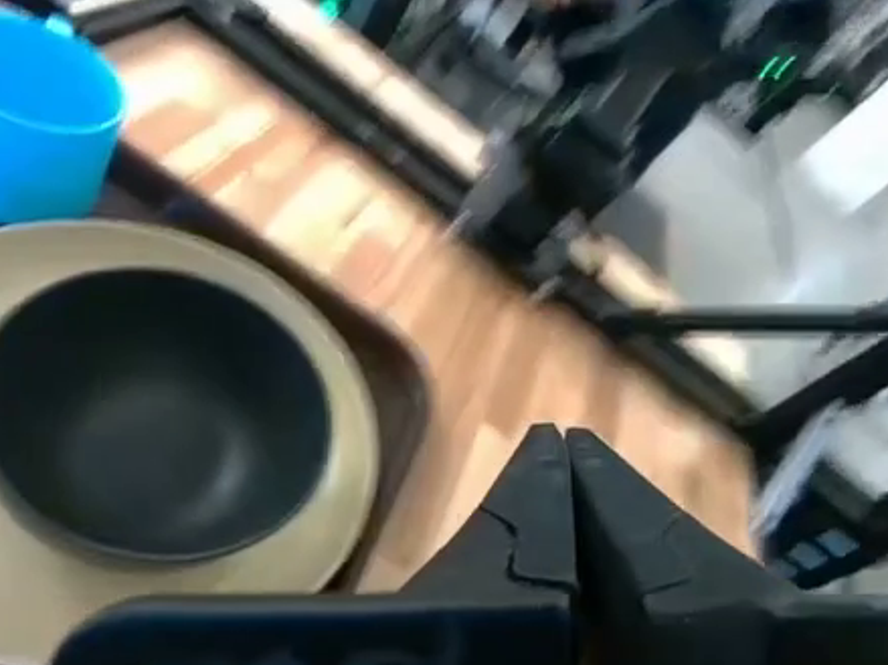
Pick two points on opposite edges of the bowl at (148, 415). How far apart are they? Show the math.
Actual size: about 14.5 cm
Edge pixels: (149, 269), (149, 558)
Size in pixels = 558 - 269 = 289 px
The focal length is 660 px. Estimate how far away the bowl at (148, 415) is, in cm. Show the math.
Distance = focal length * actual size / size in pixels = 660 * 14.5 / 289 = 33.1 cm
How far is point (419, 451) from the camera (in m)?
0.472
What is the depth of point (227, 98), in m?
0.567
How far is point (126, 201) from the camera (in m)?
0.440
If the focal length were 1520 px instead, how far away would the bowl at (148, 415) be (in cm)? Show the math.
Distance = focal length * actual size / size in pixels = 1520 * 14.5 / 289 = 76.3 cm
